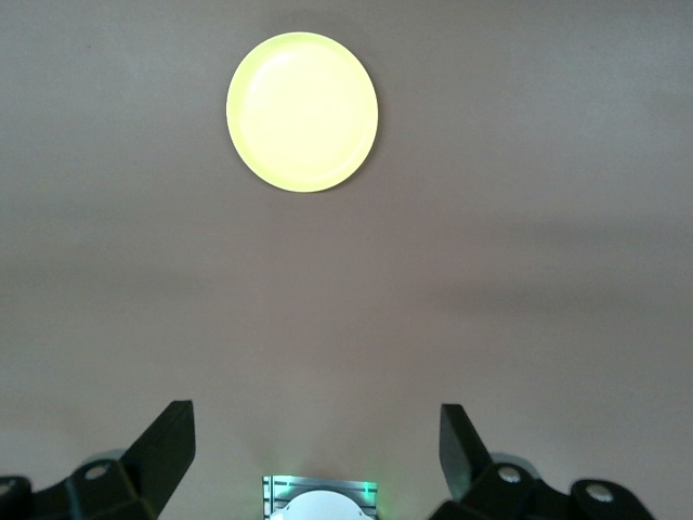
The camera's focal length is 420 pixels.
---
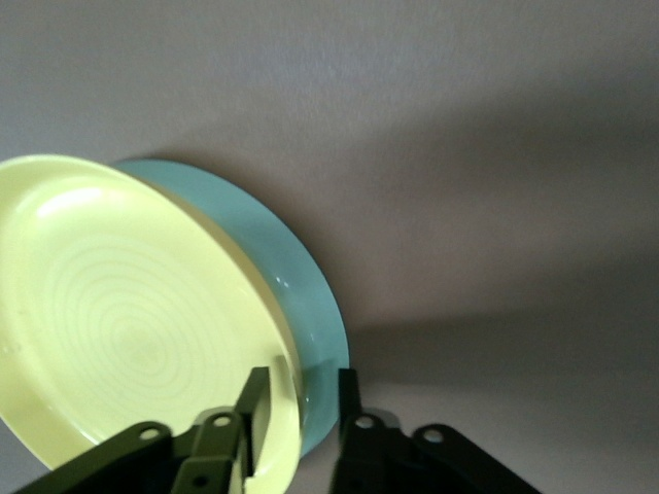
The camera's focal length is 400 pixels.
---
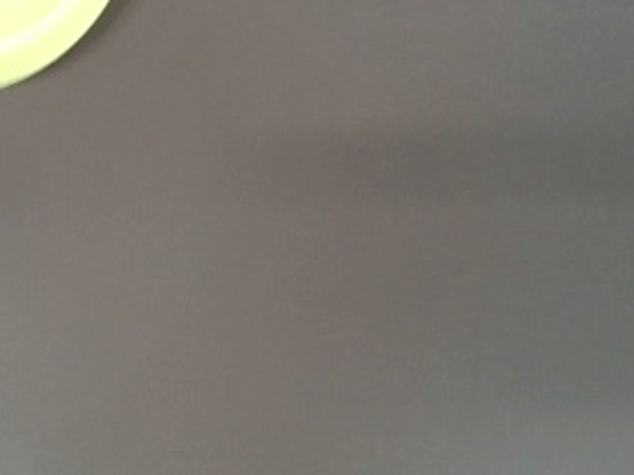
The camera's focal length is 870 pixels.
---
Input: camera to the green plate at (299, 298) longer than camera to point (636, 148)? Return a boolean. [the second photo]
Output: true
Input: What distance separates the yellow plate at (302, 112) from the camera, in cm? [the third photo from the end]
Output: around 51.8 cm
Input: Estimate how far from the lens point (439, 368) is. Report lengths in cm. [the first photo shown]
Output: around 62.8 cm
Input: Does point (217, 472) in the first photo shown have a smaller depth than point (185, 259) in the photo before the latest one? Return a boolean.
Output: false
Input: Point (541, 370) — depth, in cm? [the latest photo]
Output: around 51.9 cm
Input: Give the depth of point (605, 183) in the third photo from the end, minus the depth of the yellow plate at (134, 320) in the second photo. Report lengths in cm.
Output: 33.8 cm
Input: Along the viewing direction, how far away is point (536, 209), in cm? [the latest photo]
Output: around 46.6 cm
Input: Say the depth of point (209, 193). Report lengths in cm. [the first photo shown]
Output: around 56.0 cm
